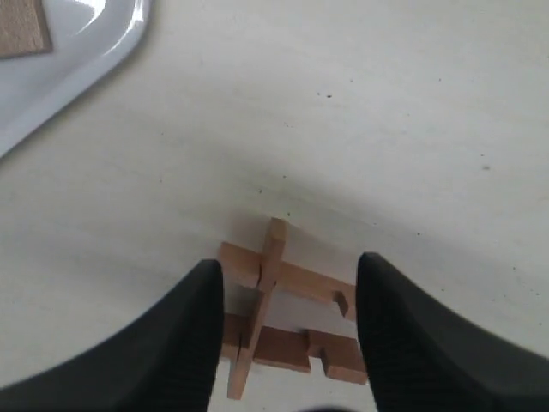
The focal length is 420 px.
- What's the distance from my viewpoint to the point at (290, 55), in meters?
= 0.176
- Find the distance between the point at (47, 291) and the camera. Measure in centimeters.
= 19.3
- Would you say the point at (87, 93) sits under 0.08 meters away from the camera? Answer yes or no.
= No.
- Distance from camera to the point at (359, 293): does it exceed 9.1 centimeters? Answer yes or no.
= Yes.
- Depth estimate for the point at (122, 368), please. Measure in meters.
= 0.065
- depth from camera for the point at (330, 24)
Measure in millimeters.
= 175
